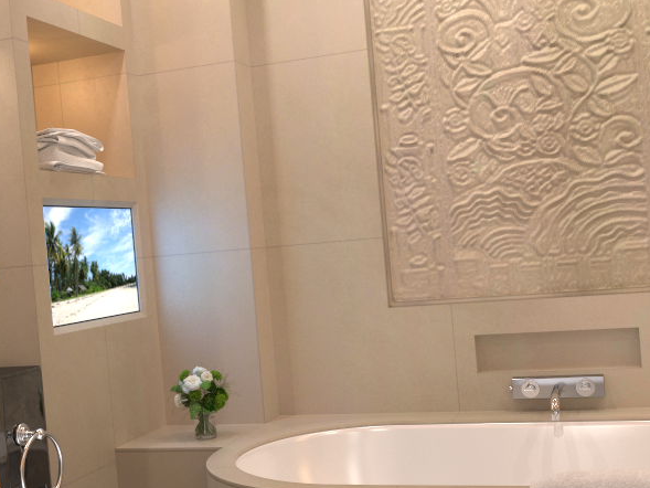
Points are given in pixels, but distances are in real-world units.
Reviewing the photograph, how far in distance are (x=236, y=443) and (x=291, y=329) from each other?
565mm

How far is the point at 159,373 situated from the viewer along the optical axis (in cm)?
341

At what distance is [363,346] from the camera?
11.1ft

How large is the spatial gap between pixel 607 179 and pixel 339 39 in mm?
1000

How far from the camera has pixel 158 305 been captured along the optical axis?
3.43 meters

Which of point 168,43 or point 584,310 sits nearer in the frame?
point 584,310

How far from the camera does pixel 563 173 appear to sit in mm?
3212

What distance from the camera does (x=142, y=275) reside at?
335 cm

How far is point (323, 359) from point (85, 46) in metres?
1.34

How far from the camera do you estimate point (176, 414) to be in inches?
135

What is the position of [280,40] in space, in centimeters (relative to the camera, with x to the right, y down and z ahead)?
(-16, -71, 344)

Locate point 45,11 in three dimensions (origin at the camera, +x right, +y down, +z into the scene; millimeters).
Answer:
(-832, -692, 2884)

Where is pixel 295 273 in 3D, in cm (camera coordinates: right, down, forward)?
(-11, 10, 344)

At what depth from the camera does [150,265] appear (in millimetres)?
3413

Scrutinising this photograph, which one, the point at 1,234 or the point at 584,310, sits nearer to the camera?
the point at 1,234

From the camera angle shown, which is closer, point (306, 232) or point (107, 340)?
point (107, 340)

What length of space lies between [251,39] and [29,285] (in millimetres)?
1272

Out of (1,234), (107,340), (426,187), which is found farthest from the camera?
(426,187)

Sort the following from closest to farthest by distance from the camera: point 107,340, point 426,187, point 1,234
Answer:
point 1,234 < point 107,340 < point 426,187

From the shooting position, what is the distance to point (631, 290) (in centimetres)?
315

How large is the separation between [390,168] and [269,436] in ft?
3.27

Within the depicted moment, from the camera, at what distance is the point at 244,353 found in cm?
334

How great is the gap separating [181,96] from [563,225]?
4.44ft
